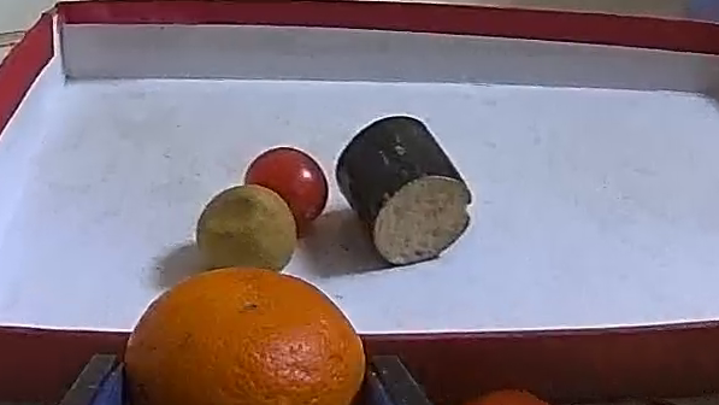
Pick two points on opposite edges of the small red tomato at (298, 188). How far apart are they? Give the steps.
Physical size ≈ 2.6 cm
Opposite edges: (260, 154), (322, 209)
Size in the image = sqrt((322 - 260)^2 + (209 - 154)^2) = 83 px
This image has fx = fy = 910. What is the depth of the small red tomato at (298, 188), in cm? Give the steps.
Distance from the camera = focal length * physical size / size in the image = 910 * 2.6 / 83 = 28.5 cm
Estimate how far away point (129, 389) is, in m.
0.148
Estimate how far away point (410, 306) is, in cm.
26.1
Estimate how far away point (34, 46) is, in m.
0.343
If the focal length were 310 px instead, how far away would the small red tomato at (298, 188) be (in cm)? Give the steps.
Distance from the camera = focal length * physical size / size in the image = 310 * 2.6 / 83 = 9.7 cm
